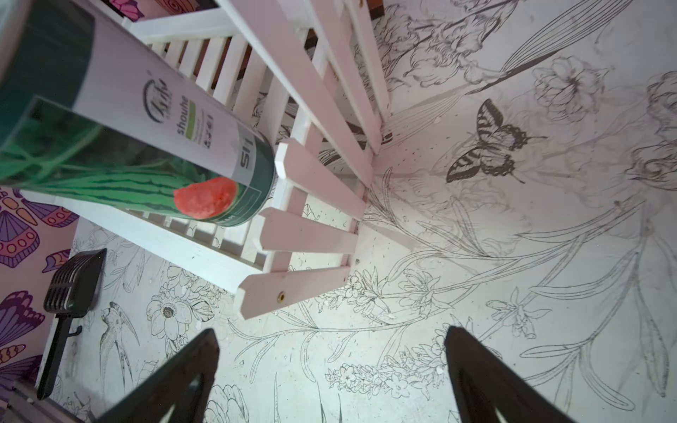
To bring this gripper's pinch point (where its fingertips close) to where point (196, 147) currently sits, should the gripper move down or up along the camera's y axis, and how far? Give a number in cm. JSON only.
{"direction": "up", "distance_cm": 7.7}

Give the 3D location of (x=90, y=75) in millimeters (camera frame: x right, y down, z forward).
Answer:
(-78, -40, 77)

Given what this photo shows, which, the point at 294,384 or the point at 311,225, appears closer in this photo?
the point at 311,225

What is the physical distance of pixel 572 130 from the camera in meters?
0.220

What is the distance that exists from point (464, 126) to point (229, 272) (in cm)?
26.2

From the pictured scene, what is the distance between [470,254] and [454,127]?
0.127 metres

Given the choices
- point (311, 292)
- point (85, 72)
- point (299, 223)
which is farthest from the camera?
point (311, 292)

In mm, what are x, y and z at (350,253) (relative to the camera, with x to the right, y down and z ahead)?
(20, 48, 263)

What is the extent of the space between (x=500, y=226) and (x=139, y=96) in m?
0.276

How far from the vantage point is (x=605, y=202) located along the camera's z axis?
0.664ft

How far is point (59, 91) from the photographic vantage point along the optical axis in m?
0.072

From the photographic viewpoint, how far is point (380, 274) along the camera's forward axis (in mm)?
259

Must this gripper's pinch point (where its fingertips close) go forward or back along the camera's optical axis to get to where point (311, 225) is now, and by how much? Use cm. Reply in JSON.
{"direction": "forward", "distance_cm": 7.4}

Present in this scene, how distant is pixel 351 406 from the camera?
24.6 centimetres

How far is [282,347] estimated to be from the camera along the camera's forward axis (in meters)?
0.286

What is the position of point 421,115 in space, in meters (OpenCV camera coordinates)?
(0.102, -0.099, 0.275)

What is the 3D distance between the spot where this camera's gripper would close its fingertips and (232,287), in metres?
0.090

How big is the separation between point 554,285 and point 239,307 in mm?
253

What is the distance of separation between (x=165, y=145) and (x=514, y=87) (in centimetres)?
30.9

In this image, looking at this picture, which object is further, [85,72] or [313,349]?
[313,349]

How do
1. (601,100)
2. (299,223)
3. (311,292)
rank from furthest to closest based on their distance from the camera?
(601,100)
(311,292)
(299,223)

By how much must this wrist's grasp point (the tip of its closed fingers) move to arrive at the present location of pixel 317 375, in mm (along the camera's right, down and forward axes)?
(-17, 124, 170)

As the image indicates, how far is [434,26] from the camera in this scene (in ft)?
0.950

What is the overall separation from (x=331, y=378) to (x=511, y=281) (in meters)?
0.202

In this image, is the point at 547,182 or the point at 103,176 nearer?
the point at 103,176

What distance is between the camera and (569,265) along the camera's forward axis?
20.4cm

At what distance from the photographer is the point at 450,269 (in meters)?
0.236
